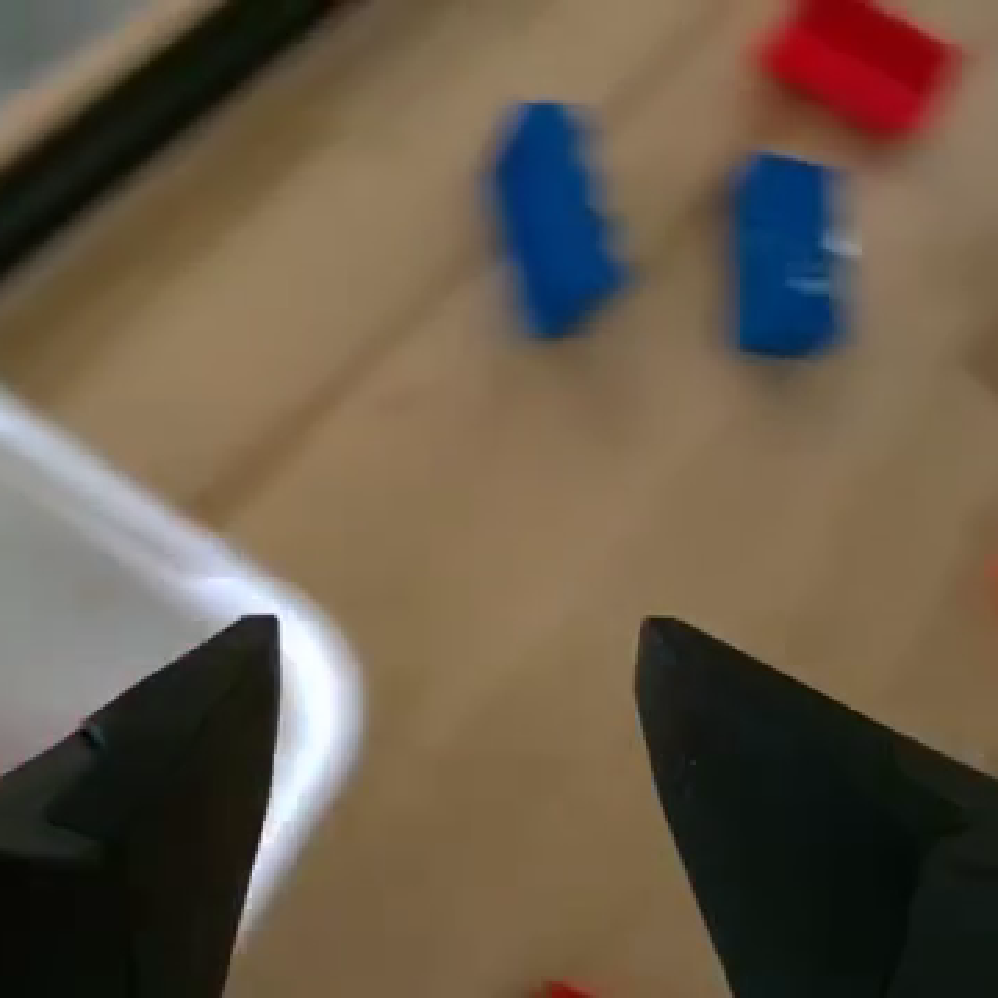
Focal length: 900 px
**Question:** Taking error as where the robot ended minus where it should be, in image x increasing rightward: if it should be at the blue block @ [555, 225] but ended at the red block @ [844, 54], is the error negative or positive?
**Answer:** positive

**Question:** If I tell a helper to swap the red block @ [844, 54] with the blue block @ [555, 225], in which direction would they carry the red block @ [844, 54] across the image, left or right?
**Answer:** left

